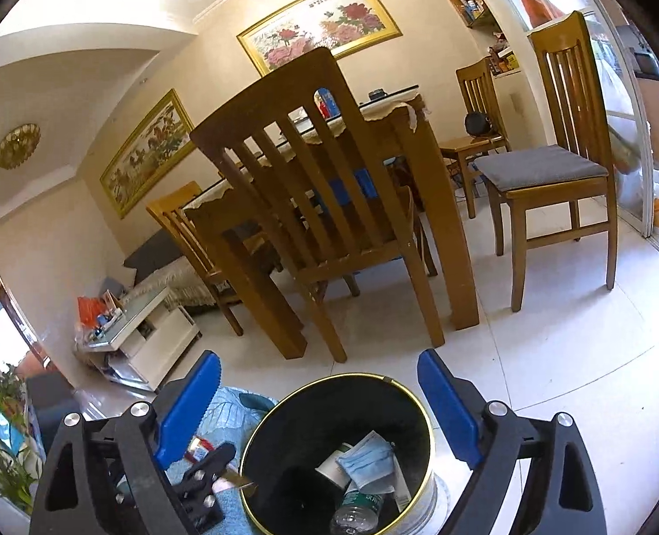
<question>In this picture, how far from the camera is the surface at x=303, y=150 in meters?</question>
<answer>0.60 m</answer>
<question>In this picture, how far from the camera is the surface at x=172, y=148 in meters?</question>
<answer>2.26 m</answer>
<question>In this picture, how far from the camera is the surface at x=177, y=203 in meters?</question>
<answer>1.33 m</answer>
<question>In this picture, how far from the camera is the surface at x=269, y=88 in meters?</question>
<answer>0.49 m</answer>
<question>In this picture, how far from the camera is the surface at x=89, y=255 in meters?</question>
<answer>2.64 m</answer>
